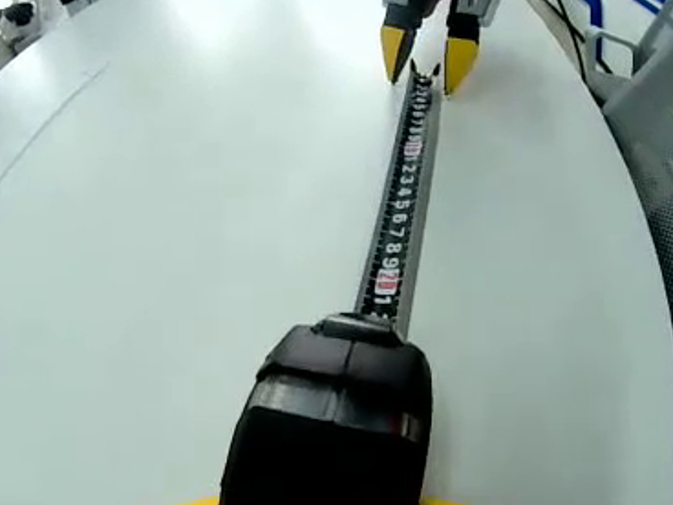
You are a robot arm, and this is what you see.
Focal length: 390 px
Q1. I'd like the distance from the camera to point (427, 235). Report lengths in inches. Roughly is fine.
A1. 8 inches

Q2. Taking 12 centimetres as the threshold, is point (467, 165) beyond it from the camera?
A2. yes

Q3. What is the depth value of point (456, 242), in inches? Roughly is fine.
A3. 8 inches

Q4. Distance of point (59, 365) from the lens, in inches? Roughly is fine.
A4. 7 inches

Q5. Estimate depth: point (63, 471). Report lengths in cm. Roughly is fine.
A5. 14 centimetres

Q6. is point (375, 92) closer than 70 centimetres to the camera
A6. yes

